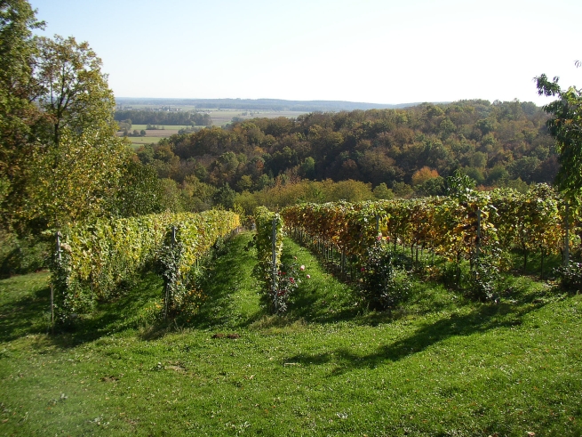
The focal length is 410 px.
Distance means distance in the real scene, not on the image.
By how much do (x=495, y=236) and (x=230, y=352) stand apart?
6.90m

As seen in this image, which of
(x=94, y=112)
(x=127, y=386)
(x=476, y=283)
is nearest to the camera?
(x=127, y=386)

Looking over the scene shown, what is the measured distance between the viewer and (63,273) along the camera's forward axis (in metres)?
10.8

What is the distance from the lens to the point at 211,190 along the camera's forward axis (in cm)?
6775

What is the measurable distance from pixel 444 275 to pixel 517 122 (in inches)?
2791

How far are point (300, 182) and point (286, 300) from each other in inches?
2461

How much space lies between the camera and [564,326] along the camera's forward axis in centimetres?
752

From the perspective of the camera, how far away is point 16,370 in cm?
768

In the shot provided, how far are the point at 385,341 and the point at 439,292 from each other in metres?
3.56

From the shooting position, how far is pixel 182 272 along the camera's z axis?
11164 mm

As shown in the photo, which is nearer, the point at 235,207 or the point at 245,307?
the point at 245,307

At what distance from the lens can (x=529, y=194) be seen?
1287 centimetres

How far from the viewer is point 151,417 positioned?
570 cm

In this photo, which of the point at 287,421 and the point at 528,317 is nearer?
the point at 287,421

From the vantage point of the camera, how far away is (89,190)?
1666 cm

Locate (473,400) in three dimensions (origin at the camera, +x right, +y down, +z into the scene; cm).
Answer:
(232, 232, 527)

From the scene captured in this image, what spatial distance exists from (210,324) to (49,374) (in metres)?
3.72

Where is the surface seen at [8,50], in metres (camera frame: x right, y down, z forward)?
(-12.50, -7.43, 18.28)

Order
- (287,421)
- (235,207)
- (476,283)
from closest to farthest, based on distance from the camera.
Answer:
(287,421)
(476,283)
(235,207)

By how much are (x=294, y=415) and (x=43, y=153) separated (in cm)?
1858

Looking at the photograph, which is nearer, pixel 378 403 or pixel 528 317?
pixel 378 403

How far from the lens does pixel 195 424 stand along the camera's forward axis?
5.44m

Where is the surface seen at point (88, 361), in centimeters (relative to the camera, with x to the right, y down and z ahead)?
(-405, 286, 827)
